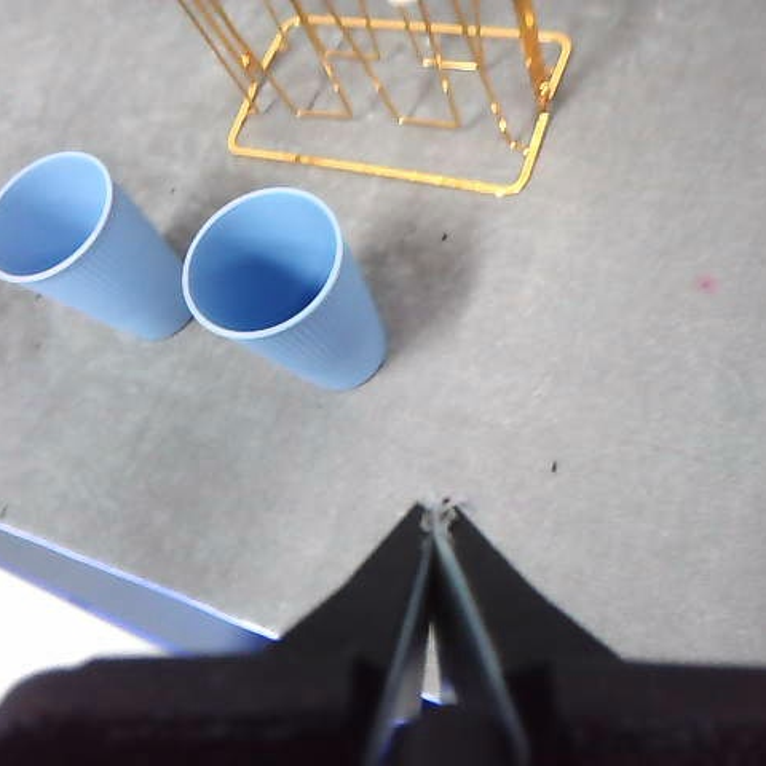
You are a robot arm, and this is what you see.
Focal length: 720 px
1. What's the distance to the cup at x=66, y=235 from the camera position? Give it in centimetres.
Approx. 44.8 centimeters
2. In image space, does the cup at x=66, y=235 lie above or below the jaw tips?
Above
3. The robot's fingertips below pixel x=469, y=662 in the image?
No
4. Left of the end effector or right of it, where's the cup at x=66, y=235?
Left
